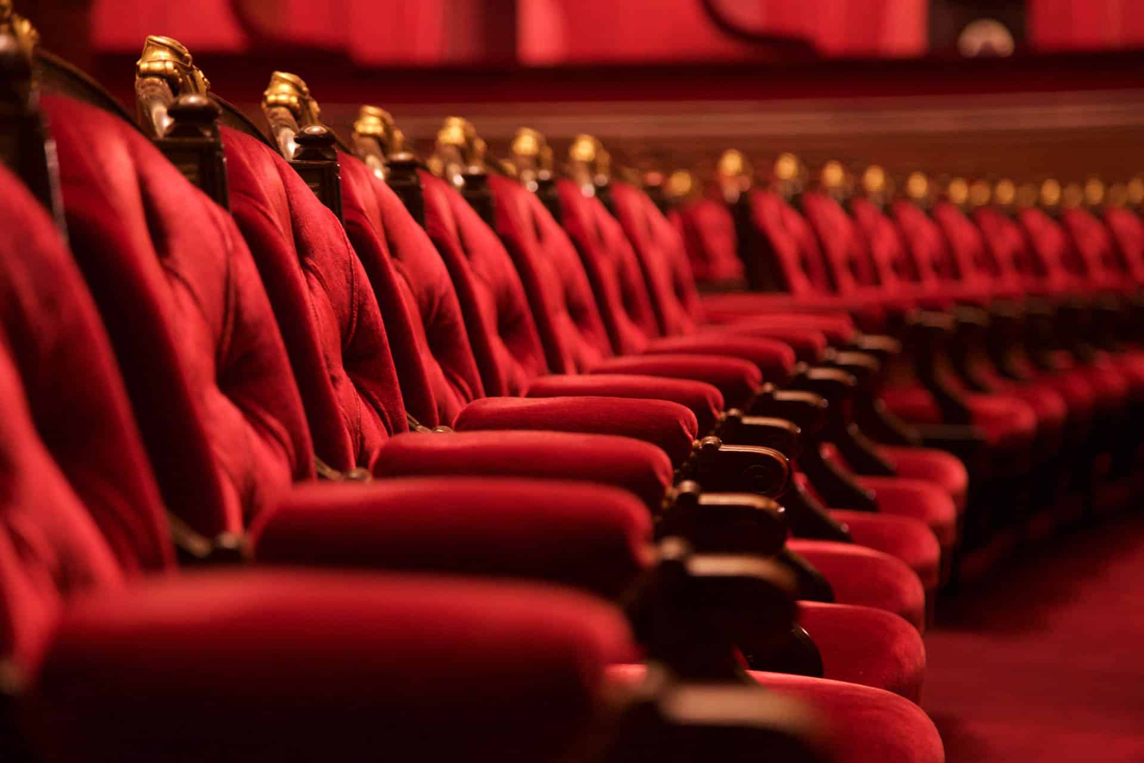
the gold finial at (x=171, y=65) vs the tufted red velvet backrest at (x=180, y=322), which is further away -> The gold finial
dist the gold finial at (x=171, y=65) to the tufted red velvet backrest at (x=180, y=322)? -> Approx. 42.5 centimeters
